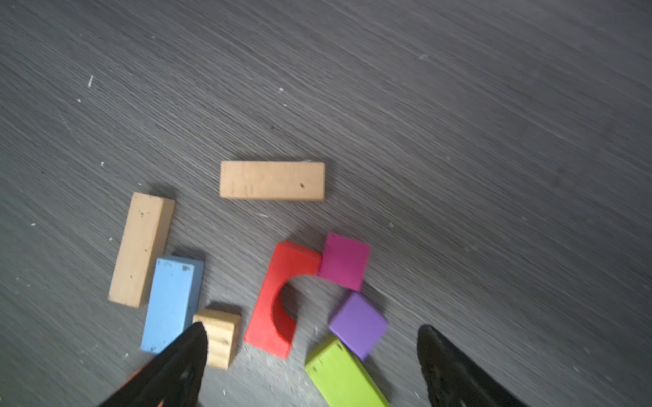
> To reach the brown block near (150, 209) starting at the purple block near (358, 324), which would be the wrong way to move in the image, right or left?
right
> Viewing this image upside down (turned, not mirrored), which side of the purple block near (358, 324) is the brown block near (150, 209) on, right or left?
right
